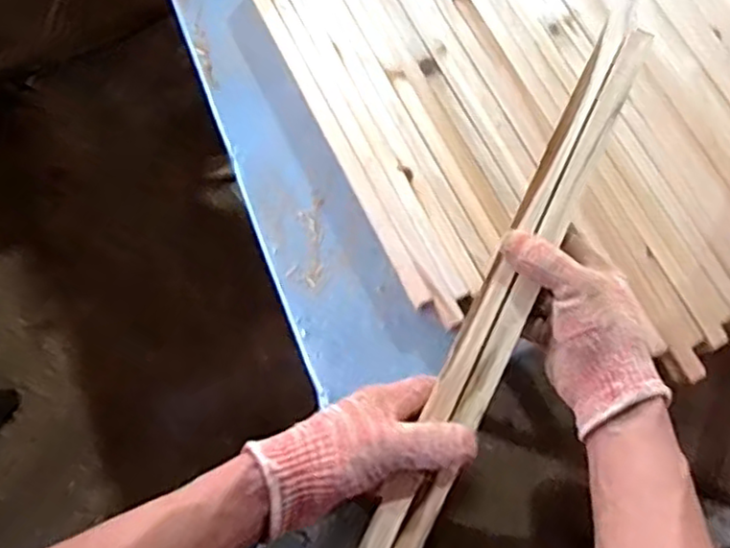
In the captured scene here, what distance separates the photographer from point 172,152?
4.809 feet

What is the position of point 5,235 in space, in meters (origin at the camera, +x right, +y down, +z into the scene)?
(-0.754, -0.090, 1.476)

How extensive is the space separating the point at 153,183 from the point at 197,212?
14.0cm

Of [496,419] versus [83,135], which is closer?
[496,419]

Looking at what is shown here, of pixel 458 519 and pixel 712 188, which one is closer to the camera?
pixel 712 188

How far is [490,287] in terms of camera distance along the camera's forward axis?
0.486m

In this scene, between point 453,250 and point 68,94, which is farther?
point 68,94

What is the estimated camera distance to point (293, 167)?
0.779m

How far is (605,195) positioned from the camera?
0.695m

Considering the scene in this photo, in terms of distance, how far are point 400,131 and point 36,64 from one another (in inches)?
40.78

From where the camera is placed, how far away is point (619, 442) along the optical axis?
1.384 feet

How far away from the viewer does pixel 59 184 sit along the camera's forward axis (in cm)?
148.2

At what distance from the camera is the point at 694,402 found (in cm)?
134.6

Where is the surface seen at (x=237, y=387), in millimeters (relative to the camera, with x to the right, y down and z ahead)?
(-246, 215, 1381)

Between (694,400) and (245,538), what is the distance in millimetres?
1171

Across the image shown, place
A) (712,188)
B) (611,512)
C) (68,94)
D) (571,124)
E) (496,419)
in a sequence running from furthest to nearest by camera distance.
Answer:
(68,94) > (496,419) > (712,188) > (571,124) > (611,512)

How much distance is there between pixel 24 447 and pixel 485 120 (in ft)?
3.933

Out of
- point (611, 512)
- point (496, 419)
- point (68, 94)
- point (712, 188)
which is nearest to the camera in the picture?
point (611, 512)

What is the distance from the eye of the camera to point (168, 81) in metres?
1.448

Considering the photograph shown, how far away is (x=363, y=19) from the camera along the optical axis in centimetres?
75.1

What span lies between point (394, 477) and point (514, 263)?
16.7cm

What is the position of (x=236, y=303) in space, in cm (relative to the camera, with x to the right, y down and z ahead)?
(-25.3, 5.2, 138.7)

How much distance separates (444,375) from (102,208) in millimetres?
1188
